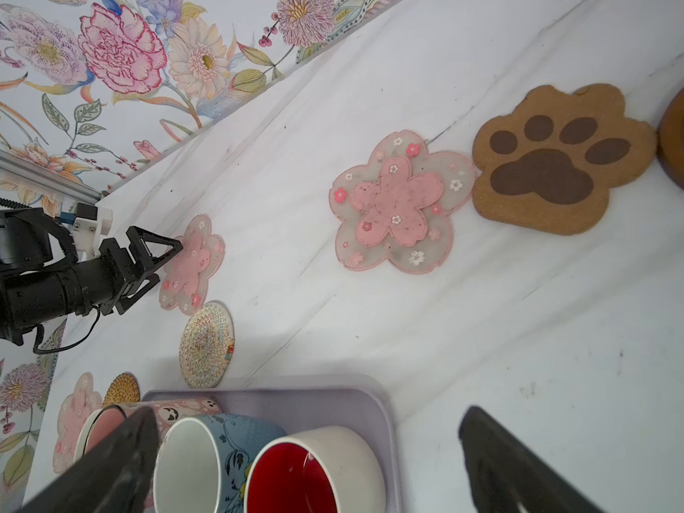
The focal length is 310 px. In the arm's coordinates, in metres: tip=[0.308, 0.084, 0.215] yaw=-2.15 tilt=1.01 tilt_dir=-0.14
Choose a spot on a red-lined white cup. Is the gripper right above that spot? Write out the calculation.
Red-lined white cup: at (315, 494)
Where the gripper would land: (440, 401)
Error right in the image: about -0.114 m
Error up in the image: about -0.070 m
Image right, in the arm's axes = (cos(yaw), sin(yaw)) = (cos(-2.15), sin(-2.15)) = (-0.547, -0.837)
Image up, in the arm's axes = (-sin(yaw), cos(yaw)) = (0.837, -0.547)
Move = error right * image right + error up * image up = -0.114 * (-0.547, -0.837) + (-0.070) * (0.837, -0.547) = (0.004, 0.134) m
Goal = tip + move = (0.308, 0.084) + (0.004, 0.134) = (0.312, 0.218) m
Distance to move = sqrt(0.004^2 + 0.134^2) = 0.134 m
Lined up (within 0.02 m)? 0.134 >= 0.02, so no
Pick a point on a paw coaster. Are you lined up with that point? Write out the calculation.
Paw coaster: at (553, 153)
Where the gripper would land: (440, 401)
Error right in the image: about 0.119 m
Error up in the image: about 0.175 m
Image right, in the arm's axes = (cos(yaw), sin(yaw)) = (cos(-2.15), sin(-2.15)) = (-0.547, -0.837)
Image up, in the arm's axes = (-sin(yaw), cos(yaw)) = (0.837, -0.547)
Move = error right * image right + error up * image up = 0.119 * (-0.547, -0.837) + 0.175 * (0.837, -0.547) = (0.081, -0.195) m
Goal = tip + move = (0.308, 0.084) + (0.081, -0.195) = (0.389, -0.111) m
Distance to move = sqrt(0.081^2 + (-0.195)^2) = 0.211 m
Lined up (within 0.02 m)? 0.211 >= 0.02, so no
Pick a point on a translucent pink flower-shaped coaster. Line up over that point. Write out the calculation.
Translucent pink flower-shaped coaster: at (395, 197)
Where the gripper would land: (440, 401)
Error right in the image: about -0.014 m
Error up in the image: about 0.183 m
Image right, in the arm's axes = (cos(yaw), sin(yaw)) = (cos(-2.15), sin(-2.15)) = (-0.547, -0.837)
Image up, in the arm's axes = (-sin(yaw), cos(yaw)) = (0.837, -0.547)
Move = error right * image right + error up * image up = -0.014 * (-0.547, -0.837) + 0.183 * (0.837, -0.547) = (0.161, -0.088) m
Goal = tip + move = (0.308, 0.084) + (0.161, -0.088) = (0.469, -0.004) m
Distance to move = sqrt(0.161^2 + (-0.088)^2) = 0.183 m
Lined up before moving (within 0.02 m)? 0.183 >= 0.02, so no
